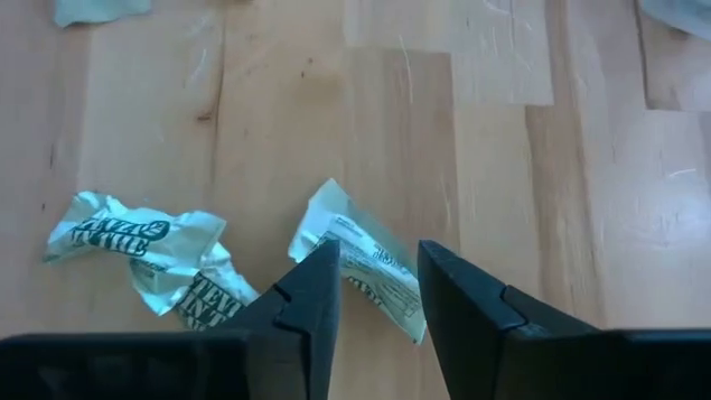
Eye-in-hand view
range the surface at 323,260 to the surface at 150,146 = 7.9cm.
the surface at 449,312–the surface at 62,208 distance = 12.5cm.
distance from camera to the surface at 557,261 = 14.0cm.
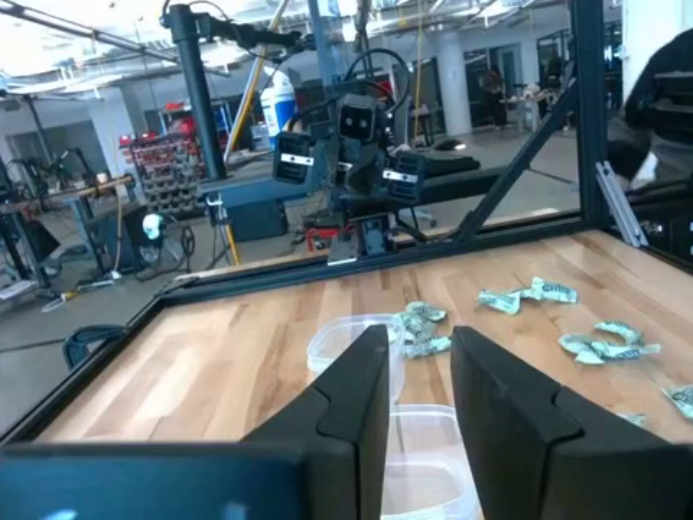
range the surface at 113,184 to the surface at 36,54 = 98.3cm.
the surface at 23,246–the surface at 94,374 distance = 356.1cm.
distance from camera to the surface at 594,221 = 55.1cm.
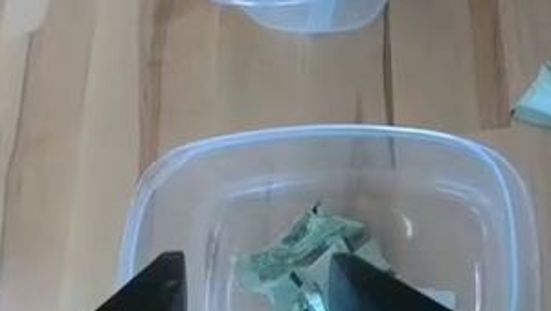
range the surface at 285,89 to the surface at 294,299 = 9.9cm.
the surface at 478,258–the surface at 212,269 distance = 10.9cm.
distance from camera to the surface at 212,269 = 26.3cm.
